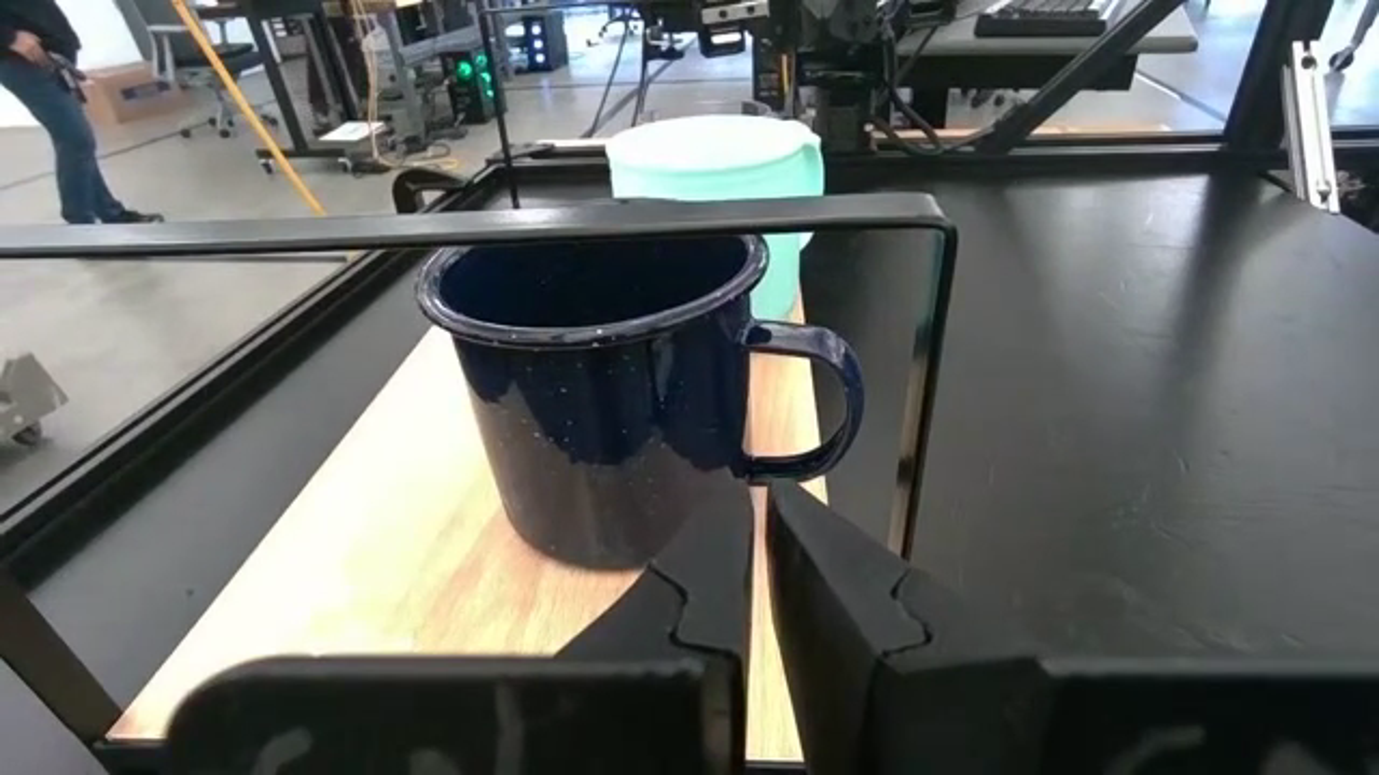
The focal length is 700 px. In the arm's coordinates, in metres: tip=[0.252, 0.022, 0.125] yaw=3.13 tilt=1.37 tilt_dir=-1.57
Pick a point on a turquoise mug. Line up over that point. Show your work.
Turquoise mug: pixel (716, 160)
Where the gripper would land: below the picture
Gap right in the picture ≈ -0.003 m
Gap up in the picture ≈ 0.217 m
Picture right, in the arm's axes = (cos(yaw), sin(yaw)) = (cos(3.13), sin(3.13)) = (-1.000, 0.012)
Picture up, in the arm's axes = (-sin(yaw), cos(yaw)) = (-0.012, -1.000)
Move = gap right × picture right + gap up × picture up = -0.003 × (-1.000, 0.012) + 0.217 × (-0.012, -1.000) = (0.000, -0.217) m
Target = tip + move = (0.252, 0.022) + (0.000, -0.217) = (0.252, -0.195) m
Length of the move = √(0.000² + (-0.217)²) = 0.217 m
Lined up to begin with (within 0.02 m)? 0.217 ≥ 0.02, so no
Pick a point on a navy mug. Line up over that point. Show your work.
Navy mug: pixel (615, 399)
Where the gripper would land: below the picture
Gap right in the picture ≈ -0.036 m
Gap up in the picture ≈ 0.086 m
Picture right, in the arm's axes = (cos(yaw), sin(yaw)) = (cos(3.13), sin(3.13)) = (-1.000, 0.012)
Picture up, in the arm's axes = (-sin(yaw), cos(yaw)) = (-0.012, -1.000)
Move = gap right × picture right + gap up × picture up = -0.036 × (-1.000, 0.012) + 0.086 × (-0.012, -1.000) = (0.035, -0.086) m
Target = tip + move = (0.252, 0.022) + (0.035, -0.086) = (0.287, -0.064) m
Length of the move = √(0.035² + (-0.086)²) = 0.093 m
Lined up to begin with (within 0.02 m)? 0.093 ≥ 0.02, so no
